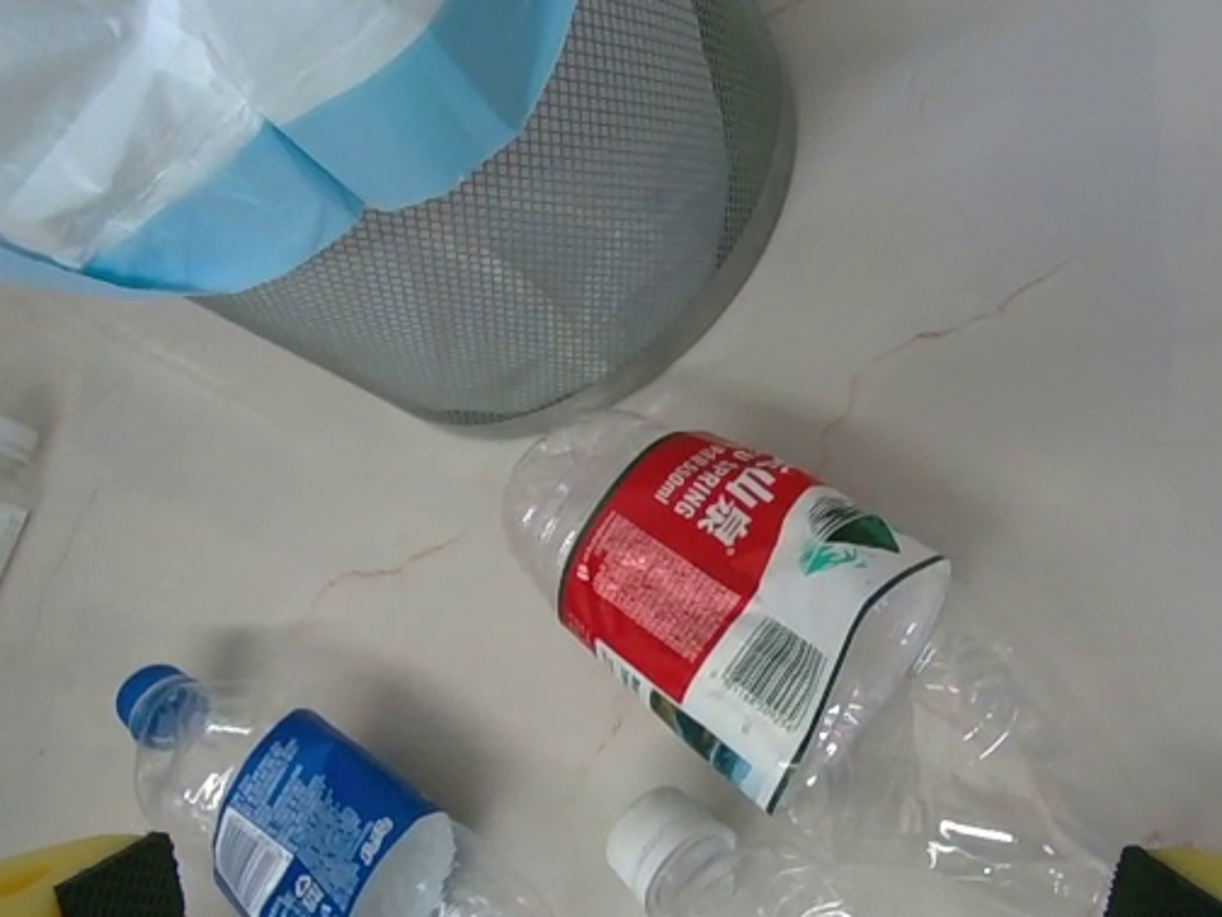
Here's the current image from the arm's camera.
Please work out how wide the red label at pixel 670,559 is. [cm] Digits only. 5.2
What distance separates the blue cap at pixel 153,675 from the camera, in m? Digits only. 0.382
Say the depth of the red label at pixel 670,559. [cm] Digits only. 27.2
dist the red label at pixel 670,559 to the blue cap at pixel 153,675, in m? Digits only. 0.236
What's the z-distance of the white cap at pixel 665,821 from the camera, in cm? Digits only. 26.2
